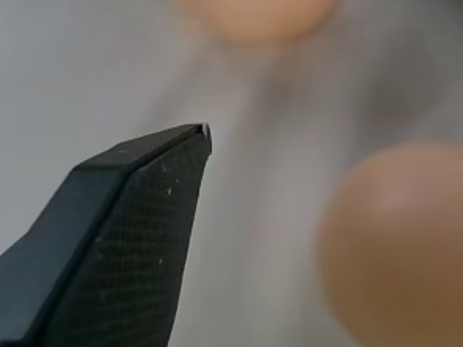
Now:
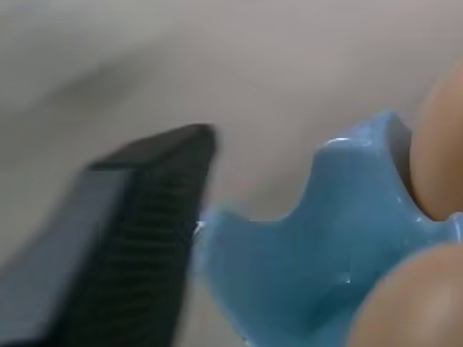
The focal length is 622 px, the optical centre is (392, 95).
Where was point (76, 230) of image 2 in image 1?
on the gripper
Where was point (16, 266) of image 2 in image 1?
on the gripper
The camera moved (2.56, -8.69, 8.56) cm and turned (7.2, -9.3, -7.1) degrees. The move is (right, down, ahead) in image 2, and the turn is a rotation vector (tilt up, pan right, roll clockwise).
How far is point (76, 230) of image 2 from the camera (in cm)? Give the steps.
Match in image 1: it moves with the camera, so can't triangulate
Estimated depth ≈ 6.5 cm
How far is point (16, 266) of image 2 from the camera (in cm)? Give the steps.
Match in image 1: it moves with the camera, so can't triangulate
Estimated depth ≈ 6.2 cm
